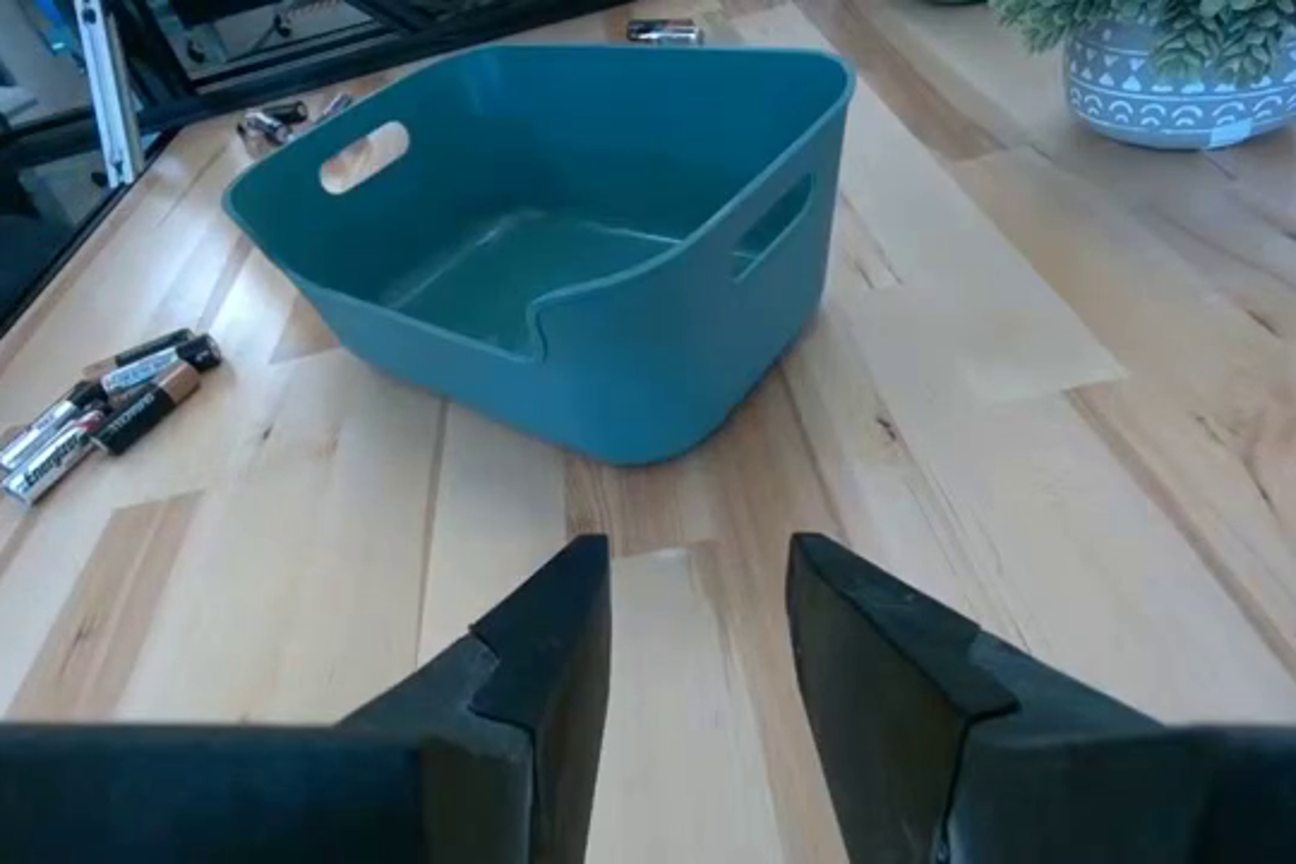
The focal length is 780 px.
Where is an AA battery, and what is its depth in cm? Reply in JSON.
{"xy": [174, 385], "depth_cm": 33.7}
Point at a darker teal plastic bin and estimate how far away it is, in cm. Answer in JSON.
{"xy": [570, 265], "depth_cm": 35.0}
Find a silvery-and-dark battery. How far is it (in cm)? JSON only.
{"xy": [85, 397], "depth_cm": 34.1}
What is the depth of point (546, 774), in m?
0.066
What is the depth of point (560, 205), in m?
0.377
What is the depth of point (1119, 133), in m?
0.311
